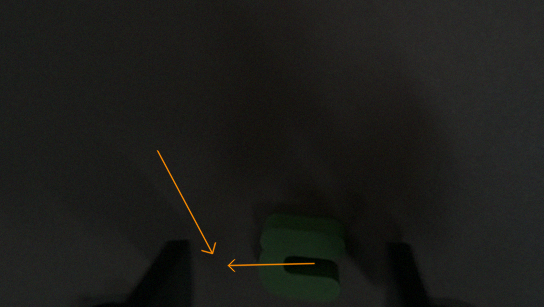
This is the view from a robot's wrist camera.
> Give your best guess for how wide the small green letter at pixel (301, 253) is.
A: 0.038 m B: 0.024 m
B: 0.024 m
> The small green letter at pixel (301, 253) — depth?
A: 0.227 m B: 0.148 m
B: 0.148 m
